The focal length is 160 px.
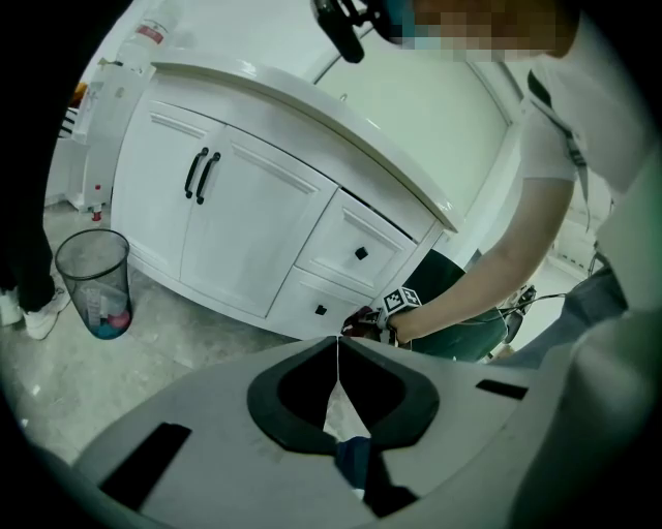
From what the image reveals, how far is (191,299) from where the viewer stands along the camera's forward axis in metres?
0.376

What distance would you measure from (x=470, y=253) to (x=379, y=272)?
1.256 m

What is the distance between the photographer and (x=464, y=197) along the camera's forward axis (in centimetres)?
100.5

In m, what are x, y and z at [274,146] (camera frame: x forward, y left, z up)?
(0.269, 0.127, 0.247)

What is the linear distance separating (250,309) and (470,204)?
65.64 inches

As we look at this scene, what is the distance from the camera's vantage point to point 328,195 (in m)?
0.336

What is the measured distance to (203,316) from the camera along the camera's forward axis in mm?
479

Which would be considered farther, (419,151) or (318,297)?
(419,151)

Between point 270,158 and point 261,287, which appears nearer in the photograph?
point 270,158

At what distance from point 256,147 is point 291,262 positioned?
0.922 ft

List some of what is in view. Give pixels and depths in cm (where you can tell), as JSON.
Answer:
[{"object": "drawers", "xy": [357, 242], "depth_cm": 40.0}, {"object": "wastebasket", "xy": [95, 278]}]

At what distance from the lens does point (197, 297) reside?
377 millimetres

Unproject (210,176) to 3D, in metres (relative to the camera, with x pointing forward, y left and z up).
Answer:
(0.265, 0.277, 0.195)

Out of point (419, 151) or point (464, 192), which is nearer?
point (419, 151)

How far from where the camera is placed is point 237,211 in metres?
0.313

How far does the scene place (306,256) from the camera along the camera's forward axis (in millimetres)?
393

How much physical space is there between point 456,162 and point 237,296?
150.6 centimetres

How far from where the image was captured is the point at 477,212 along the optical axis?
3.407 ft
